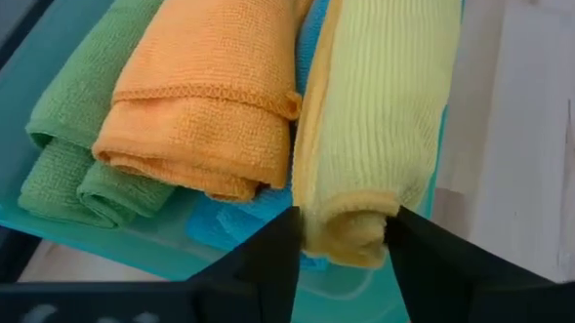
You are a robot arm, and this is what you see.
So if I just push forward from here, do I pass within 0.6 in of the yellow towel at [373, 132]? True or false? false
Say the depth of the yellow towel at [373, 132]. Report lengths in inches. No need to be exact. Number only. 4
